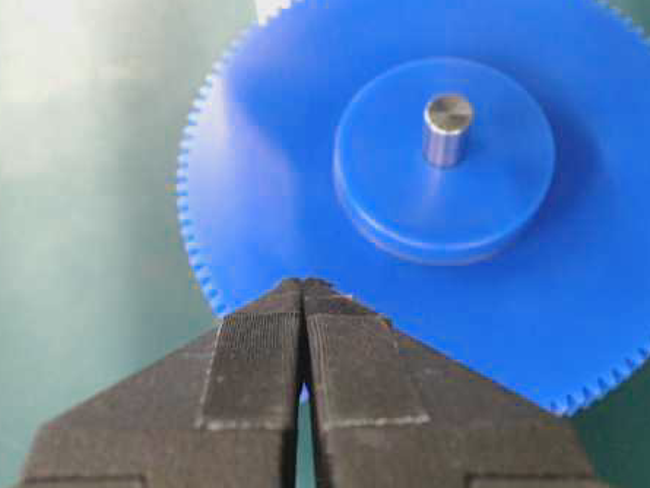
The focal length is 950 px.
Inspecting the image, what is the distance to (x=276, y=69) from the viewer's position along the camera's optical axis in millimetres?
272

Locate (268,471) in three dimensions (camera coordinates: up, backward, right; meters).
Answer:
(-0.022, -0.091, -0.006)

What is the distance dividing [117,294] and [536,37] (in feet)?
0.488

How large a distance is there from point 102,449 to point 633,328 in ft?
0.586

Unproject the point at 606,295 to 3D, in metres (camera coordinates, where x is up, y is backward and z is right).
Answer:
(-0.013, -0.242, 0.071)

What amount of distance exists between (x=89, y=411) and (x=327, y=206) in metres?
0.161

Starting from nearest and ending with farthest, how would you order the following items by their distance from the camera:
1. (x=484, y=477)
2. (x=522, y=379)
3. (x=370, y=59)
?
1. (x=484, y=477)
2. (x=522, y=379)
3. (x=370, y=59)

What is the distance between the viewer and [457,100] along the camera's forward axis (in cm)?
23.4

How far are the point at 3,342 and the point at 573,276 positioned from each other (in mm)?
174

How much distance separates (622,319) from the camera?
0.239m

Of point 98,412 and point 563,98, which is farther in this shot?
point 563,98

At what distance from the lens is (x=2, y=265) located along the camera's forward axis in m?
0.306

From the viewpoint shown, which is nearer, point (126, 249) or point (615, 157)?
point (615, 157)

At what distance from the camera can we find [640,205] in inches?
9.88

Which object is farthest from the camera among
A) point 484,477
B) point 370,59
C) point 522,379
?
point 370,59

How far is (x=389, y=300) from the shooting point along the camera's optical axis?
0.243 meters

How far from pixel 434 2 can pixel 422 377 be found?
0.191 m

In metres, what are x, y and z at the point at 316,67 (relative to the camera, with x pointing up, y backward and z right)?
(0.050, -0.271, -0.003)

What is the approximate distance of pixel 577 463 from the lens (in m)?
0.086

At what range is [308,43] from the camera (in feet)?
0.901

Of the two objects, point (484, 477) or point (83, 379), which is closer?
point (484, 477)

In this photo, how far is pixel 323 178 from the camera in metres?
0.257
